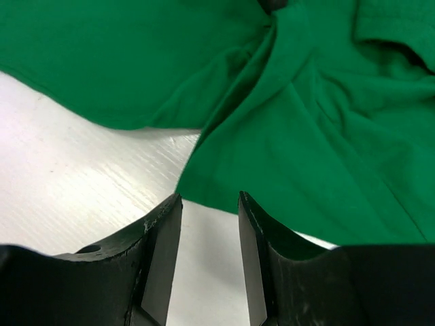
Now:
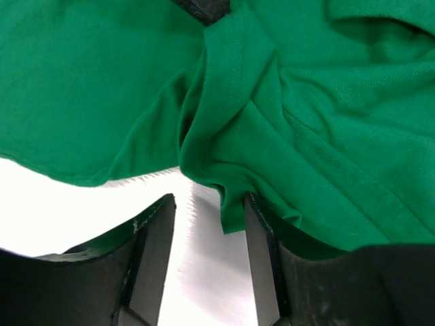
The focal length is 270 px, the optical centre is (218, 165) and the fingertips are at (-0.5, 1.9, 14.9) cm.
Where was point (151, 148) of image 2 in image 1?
[195, 104]
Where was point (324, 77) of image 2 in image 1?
[347, 79]
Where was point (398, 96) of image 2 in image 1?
[397, 106]
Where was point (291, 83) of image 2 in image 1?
[321, 79]
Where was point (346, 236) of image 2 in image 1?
[347, 208]
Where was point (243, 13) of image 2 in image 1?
[301, 7]
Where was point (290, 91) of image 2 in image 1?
[320, 84]
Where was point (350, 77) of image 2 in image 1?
[367, 83]
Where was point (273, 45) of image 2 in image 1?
[315, 43]
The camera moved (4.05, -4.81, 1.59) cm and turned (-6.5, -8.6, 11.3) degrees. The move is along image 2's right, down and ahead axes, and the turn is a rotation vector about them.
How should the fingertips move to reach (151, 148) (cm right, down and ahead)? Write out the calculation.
Match in image 1: (195, 104)
Lens distortion: small
Corrected for the turn = (195, 104) rotated by (6.5, 8.6, -11.3) degrees = (220, 73)
Parallax in y = 73 - 148 = -75 px
Pixels from centre = 73 - 165 = -92 px
Depth = (focal length · move down - pixels from centre · move ahead) / parallax = (270 · (-4.81) - (-92) · 1.59) / (-75) = (-1298.7 - (-146.28)) / (-75) = -1152.42 / (-75) = 15.4 cm
Right of the camera = (x - centre x) · depth / focal length = (151 - 218) · 15.4 / 270 = -3.8 cm
Down from the camera = (y - centre y) · depth / focal length = (148 - 165) · 15.4 / 270 = -1.0 cm
From the fingertips = (right, down, depth) - fingertips = (-3.8, -1.0, 15.4) - (-0.5, 1.9, 14.9) = (-3.3, -2.9, 0.5) cm
Would the fingertips close on that exact spot? no
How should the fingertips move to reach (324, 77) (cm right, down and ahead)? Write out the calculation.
Match in image 1: (347, 79)
Lens distortion: small
Corrected for the turn = (347, 79) rotated by (6.5, 8.6, -11.3) degrees = (383, 3)
Parallax in y = 3 - 77 = -74 px
Pixels from centre = 3 - 165 = -162 px
Depth = (focal length · move down - pixels from centre · move ahead) / parallax = (270 · (-4.81) - (-162) · 1.59) / (-74) = (-1298.7 - (-257.58)) / (-74) = -1041.12 / (-74) = 14.1 cm
Right of the camera = (x - centre x) · depth / focal length = (324 - 218) · 14.1 / 270 = 5.5 cm
Down from the camera = (y - centre y) · depth / focal length = (77 - 165) · 14.1 / 270 = -4.6 cm
From the fingertips = (right, down, depth) - fingertips = (5.5, -4.6, 14.1) - (-0.5, 1.9, 14.9) = (6.0, -6.5, -0.8) cm
Would the fingertips close on that exact spot? no
